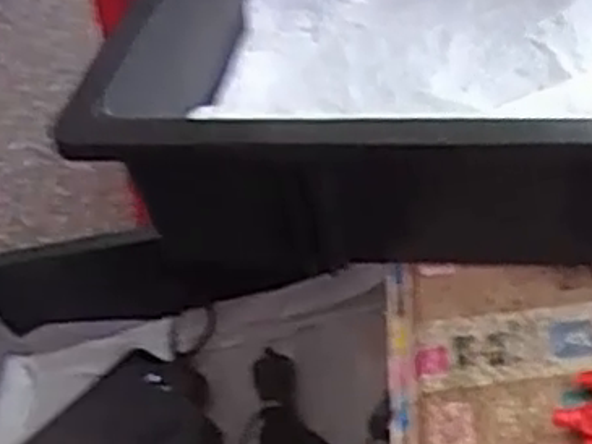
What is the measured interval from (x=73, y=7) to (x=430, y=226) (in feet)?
6.664

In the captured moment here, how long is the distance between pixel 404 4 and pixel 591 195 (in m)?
0.255

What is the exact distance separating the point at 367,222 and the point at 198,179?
0.072 meters

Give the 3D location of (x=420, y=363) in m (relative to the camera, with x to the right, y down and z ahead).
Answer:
(0.054, 0.061, 0.426)

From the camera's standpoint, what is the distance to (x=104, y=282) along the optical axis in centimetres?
80.6

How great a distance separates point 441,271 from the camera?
46.0 cm

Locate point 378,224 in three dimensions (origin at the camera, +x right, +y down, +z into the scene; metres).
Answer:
(0.037, 0.001, 0.442)

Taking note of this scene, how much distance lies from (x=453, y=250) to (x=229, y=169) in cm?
10.6

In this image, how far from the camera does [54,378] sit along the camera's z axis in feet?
2.691

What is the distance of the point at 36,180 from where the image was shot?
1798 millimetres

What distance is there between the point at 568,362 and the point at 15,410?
0.491m

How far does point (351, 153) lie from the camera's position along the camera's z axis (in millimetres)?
398

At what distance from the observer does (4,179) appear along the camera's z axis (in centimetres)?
180.5

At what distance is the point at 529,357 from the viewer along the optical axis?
41.4cm

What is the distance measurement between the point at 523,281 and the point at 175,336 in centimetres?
43.1

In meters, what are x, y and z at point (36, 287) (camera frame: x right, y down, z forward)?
(-0.182, 0.047, 0.809)

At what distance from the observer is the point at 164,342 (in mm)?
819

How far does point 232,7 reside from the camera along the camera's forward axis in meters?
0.607
